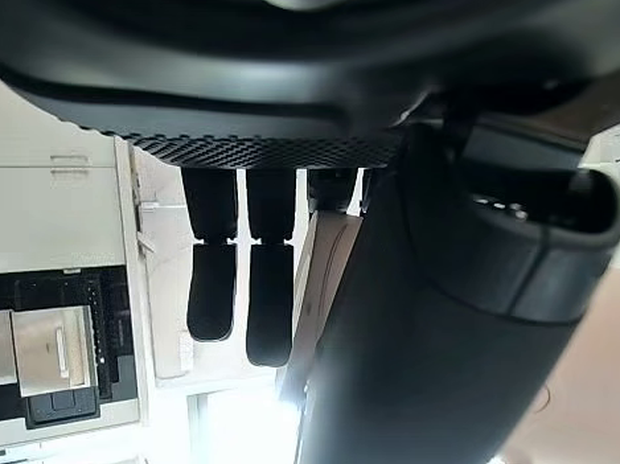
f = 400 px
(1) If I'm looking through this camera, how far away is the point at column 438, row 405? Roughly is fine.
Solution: 7 centimetres
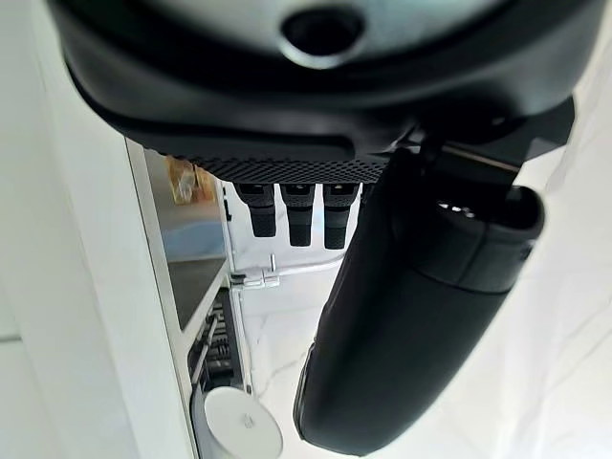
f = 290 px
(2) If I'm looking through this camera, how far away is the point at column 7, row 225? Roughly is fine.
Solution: 15 centimetres
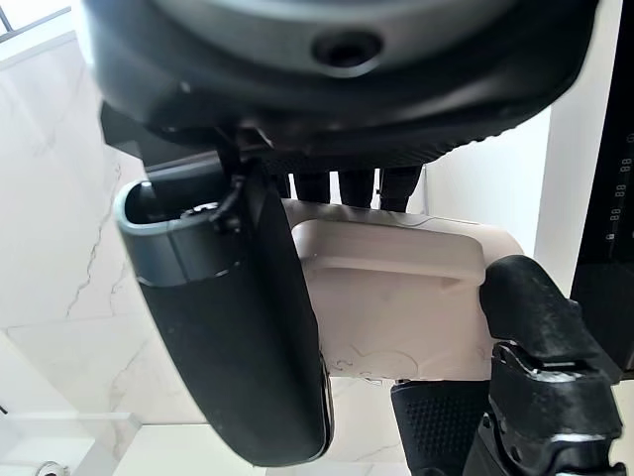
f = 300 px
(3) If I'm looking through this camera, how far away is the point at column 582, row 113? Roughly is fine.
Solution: 22 centimetres
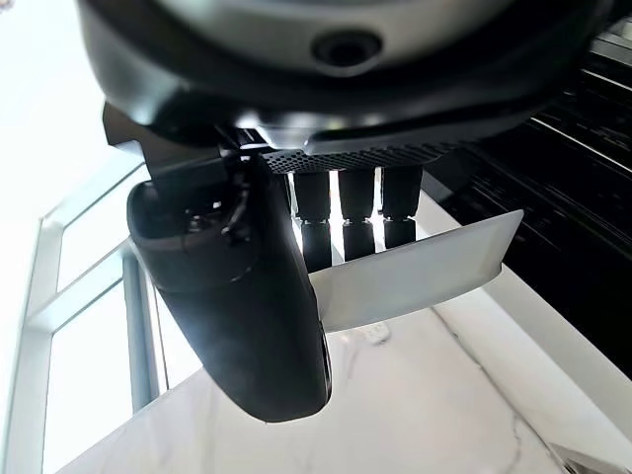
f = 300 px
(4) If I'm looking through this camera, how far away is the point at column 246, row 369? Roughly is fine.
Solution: 7 centimetres
